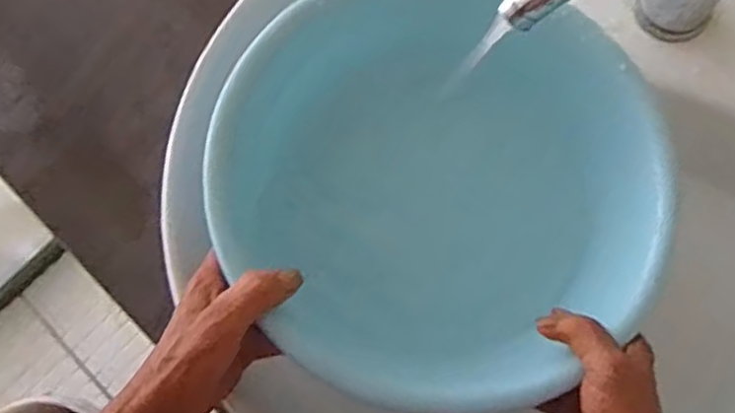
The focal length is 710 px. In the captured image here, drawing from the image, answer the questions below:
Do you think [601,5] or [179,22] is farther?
[179,22]

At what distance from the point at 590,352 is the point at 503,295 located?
0.102 meters

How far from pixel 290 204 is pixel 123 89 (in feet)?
0.928

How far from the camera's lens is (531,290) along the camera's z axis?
0.476 meters

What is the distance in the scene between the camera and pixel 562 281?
47.1 cm

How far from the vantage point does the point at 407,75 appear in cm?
48.4

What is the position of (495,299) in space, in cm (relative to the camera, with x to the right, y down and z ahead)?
(8.6, 6.2, 48.1)

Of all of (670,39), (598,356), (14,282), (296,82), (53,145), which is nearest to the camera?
(598,356)

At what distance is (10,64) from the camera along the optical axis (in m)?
0.665

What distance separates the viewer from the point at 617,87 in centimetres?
45.5

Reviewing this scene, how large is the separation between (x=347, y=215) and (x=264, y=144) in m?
0.076

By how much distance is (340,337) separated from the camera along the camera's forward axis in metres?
0.475

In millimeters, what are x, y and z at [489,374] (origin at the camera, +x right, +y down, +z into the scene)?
(79, 108, 467)

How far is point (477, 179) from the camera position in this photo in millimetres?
490

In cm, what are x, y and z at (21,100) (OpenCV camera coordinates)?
(-32.9, -10.1, 66.5)

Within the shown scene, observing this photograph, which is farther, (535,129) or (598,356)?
(535,129)

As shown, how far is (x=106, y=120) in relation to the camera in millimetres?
659

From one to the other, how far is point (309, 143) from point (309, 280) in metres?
0.092

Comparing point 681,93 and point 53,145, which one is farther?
point 53,145

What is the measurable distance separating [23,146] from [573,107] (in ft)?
1.612

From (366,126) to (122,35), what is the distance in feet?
1.047

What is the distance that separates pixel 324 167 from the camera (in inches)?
18.96

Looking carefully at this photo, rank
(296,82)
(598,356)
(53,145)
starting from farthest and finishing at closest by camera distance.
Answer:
(53,145) → (296,82) → (598,356)
